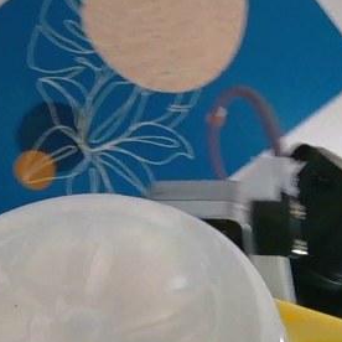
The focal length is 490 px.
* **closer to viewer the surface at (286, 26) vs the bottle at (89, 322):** bottle at (89, 322)
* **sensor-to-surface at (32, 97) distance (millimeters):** 706
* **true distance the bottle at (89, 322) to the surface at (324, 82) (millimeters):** 735
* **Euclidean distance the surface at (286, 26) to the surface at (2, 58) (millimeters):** 420
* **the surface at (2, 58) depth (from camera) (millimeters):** 693
